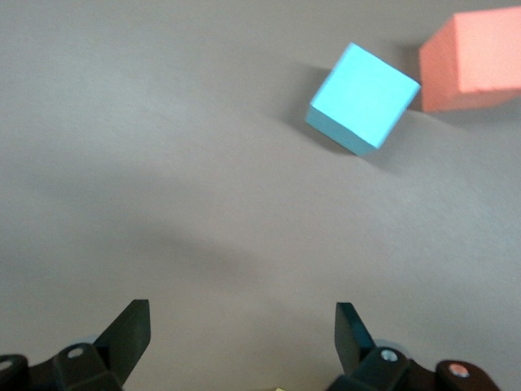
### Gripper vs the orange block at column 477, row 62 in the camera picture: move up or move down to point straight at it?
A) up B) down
A

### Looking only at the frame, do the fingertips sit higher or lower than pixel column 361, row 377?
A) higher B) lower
A

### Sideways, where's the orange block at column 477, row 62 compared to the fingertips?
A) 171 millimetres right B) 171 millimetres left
A

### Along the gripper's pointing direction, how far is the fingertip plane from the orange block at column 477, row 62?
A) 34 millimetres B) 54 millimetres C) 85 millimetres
C

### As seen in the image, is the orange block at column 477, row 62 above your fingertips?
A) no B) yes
B

